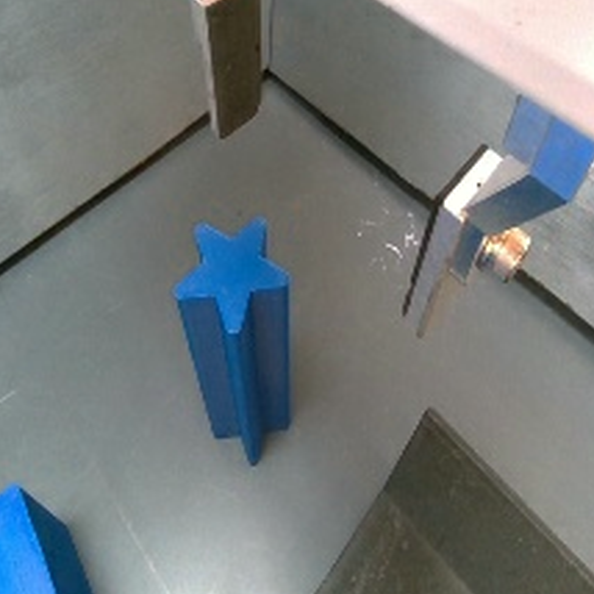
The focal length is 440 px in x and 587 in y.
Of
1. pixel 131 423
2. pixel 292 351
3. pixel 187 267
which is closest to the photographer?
pixel 131 423

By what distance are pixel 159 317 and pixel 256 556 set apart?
0.411ft

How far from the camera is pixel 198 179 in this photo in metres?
0.33

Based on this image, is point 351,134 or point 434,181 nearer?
point 434,181

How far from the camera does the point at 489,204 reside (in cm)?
9.7

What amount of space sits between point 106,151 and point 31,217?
6.3 cm

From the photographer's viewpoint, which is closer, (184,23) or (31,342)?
(31,342)

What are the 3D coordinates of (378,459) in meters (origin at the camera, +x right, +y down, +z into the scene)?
(0.044, 0.066, 0.237)

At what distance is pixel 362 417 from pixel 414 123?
0.17 m

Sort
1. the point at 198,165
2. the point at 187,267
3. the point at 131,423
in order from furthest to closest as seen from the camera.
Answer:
the point at 198,165 → the point at 187,267 → the point at 131,423

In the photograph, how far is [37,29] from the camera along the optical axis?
0.29 meters

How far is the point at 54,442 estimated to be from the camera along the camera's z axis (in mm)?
238

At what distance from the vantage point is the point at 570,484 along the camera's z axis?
0.23 m

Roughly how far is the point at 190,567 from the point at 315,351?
11.2 cm

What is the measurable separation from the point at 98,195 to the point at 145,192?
0.04 metres

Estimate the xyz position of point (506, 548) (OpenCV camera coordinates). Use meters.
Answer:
(0.093, 0.083, 0.193)

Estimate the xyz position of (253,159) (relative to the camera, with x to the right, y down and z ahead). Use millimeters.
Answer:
(-34, -82, 344)

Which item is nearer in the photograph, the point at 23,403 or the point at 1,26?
the point at 23,403

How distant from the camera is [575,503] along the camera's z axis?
227 mm

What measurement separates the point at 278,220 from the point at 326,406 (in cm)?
11.3

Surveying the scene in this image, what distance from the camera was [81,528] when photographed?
0.718ft

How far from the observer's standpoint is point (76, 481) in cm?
22.9

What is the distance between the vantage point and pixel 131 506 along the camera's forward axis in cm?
22.4
